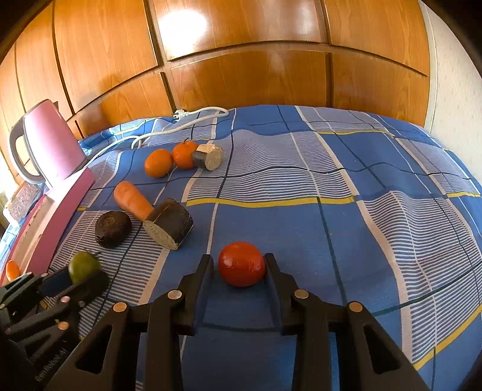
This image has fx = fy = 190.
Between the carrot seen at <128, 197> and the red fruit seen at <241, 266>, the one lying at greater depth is the carrot.
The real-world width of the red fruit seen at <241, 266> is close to 2.8 centimeters.
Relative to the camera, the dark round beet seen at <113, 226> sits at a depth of 14.5 centimeters.
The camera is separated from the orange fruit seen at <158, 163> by 21.4 centimeters.
